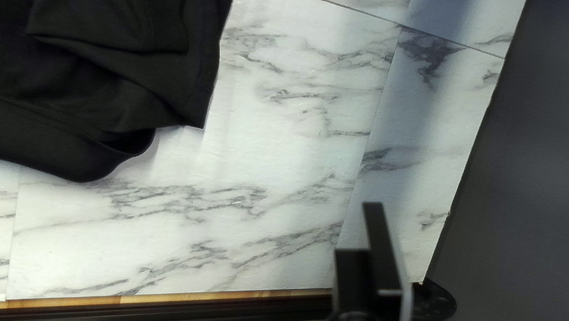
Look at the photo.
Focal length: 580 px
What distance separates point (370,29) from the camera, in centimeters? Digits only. 53.1
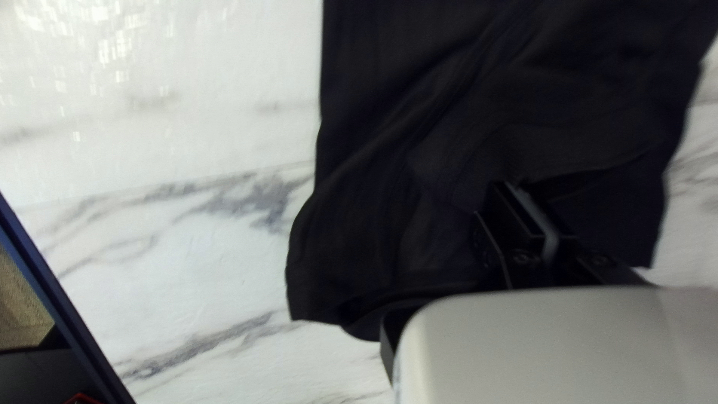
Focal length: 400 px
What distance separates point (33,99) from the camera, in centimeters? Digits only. 22.0
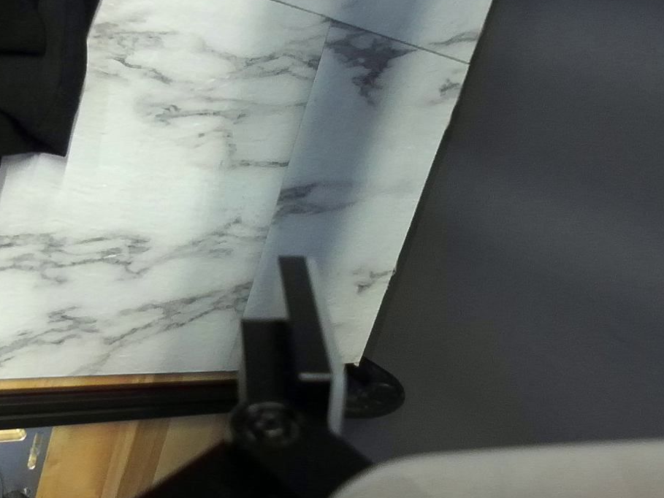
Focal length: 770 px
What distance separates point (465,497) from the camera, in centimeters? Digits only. 7.5
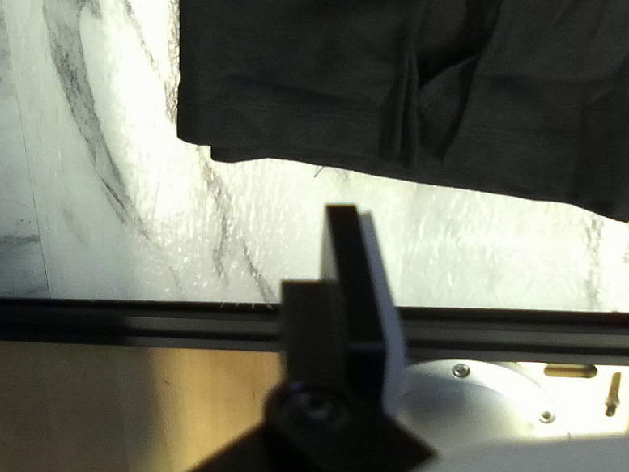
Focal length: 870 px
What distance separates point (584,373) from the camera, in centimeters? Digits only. 49.3
